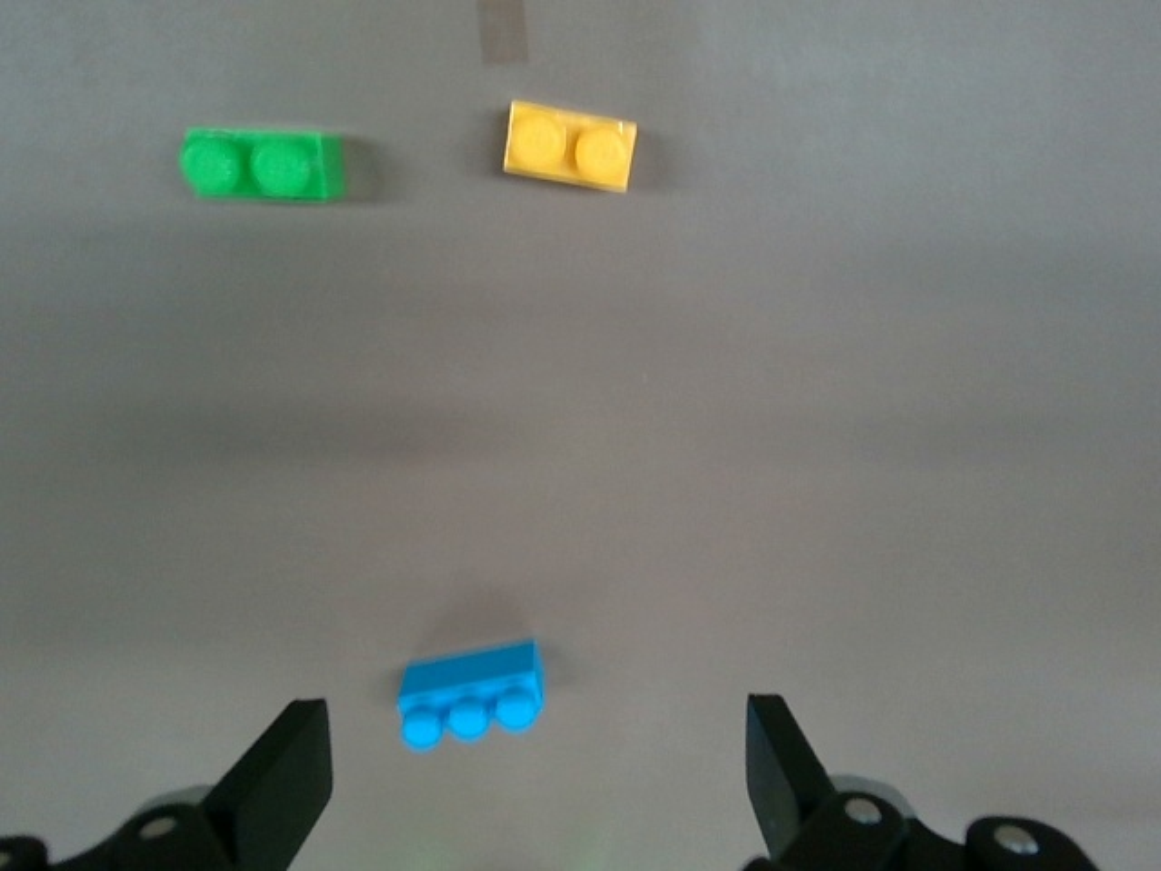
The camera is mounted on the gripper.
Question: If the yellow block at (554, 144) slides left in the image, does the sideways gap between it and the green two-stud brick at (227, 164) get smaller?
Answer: yes

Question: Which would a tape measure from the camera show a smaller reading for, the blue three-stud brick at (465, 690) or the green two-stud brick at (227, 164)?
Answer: the green two-stud brick

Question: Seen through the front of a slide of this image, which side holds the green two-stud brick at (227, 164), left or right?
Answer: left

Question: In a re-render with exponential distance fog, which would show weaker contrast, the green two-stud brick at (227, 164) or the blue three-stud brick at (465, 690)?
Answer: the blue three-stud brick

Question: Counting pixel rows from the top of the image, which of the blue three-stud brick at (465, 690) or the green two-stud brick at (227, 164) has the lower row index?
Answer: the green two-stud brick

